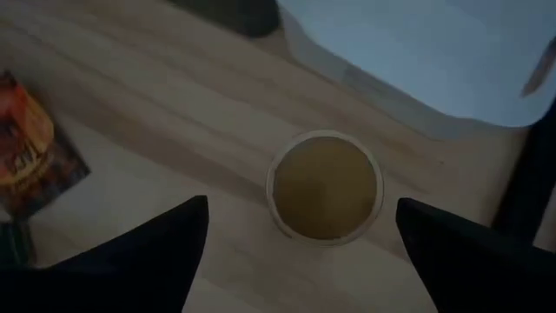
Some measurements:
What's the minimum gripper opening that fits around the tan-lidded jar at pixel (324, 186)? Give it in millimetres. Roughly 57 millimetres.
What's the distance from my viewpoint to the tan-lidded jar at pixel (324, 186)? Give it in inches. Roughly 5.4 inches.
